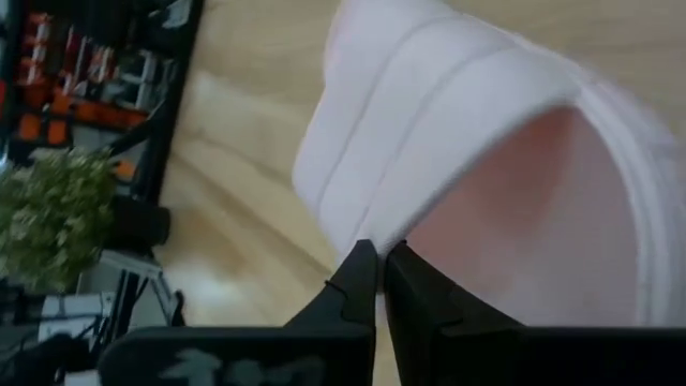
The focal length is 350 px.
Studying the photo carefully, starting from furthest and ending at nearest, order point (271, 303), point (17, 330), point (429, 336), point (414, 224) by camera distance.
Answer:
point (17, 330)
point (271, 303)
point (414, 224)
point (429, 336)

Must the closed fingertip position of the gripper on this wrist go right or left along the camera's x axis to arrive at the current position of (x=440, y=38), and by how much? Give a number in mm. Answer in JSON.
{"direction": "right", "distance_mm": 21}

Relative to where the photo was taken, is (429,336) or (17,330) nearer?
(429,336)

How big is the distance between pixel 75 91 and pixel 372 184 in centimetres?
239.2

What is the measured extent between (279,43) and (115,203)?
32.2 centimetres

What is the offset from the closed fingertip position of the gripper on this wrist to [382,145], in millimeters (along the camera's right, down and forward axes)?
(2, -35, 9)

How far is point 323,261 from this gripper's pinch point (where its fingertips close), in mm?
152

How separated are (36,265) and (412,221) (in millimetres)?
516

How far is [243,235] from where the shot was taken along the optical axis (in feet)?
1.167

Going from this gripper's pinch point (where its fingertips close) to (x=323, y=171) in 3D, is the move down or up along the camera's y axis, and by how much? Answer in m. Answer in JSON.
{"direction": "up", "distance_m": 0.028}

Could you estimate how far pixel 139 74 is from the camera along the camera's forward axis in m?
1.906

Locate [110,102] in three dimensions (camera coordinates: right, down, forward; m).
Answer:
(-1.361, -0.538, 2.000)

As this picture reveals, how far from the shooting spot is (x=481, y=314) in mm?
61

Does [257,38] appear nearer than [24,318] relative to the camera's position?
Yes

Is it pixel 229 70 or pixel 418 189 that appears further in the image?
pixel 229 70

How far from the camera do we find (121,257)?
1.778 feet

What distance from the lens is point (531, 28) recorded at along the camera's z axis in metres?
0.165

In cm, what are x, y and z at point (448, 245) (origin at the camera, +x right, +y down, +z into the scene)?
(5.0, 2.4, 16.6)

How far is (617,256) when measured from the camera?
120 mm

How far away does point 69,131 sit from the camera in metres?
2.093

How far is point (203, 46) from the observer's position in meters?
0.547

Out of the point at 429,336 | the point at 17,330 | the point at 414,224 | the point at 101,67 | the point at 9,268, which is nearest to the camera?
the point at 429,336

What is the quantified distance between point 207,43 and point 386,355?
1.722 ft

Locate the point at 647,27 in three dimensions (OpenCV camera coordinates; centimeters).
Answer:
(11.6, -6.4, 13.1)

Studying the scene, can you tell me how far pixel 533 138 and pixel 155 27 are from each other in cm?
63.0

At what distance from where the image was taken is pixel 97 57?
1.790 m

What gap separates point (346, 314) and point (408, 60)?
89 millimetres
